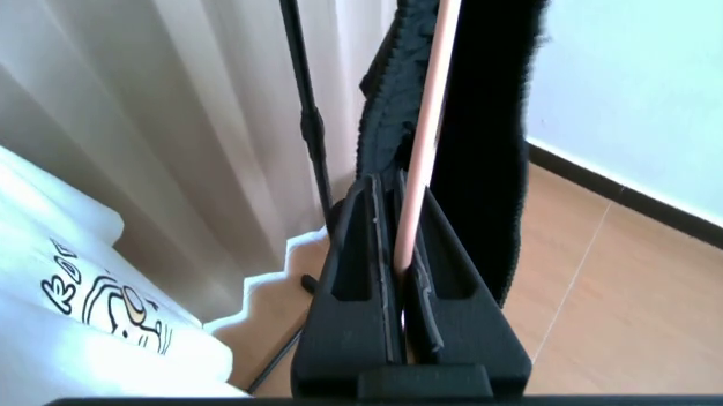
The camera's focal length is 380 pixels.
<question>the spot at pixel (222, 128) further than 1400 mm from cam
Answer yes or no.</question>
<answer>no</answer>
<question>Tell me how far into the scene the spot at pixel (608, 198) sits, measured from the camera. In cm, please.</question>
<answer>About 145.9 cm from the camera.</answer>
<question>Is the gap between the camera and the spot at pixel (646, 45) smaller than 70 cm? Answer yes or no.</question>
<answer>no</answer>
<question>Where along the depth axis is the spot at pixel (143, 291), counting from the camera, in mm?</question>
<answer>Somewhere near 502 mm.</answer>
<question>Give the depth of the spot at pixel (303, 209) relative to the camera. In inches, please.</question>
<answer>Roughly 47.5 in.</answer>
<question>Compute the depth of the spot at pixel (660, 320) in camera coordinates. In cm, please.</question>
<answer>The camera is 116.4 cm from the spot at pixel (660, 320).</answer>
